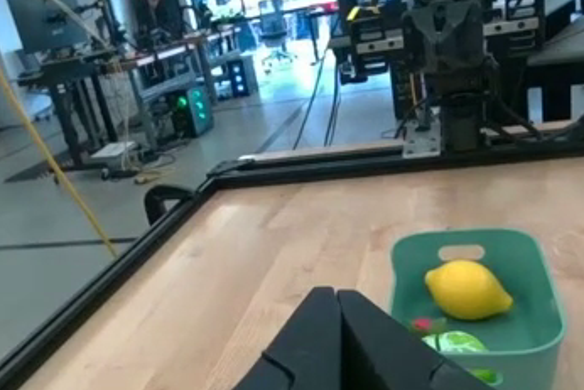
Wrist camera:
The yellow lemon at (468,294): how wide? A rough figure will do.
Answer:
Approximately 44 mm.
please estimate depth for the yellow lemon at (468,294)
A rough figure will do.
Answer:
Approximately 388 mm.
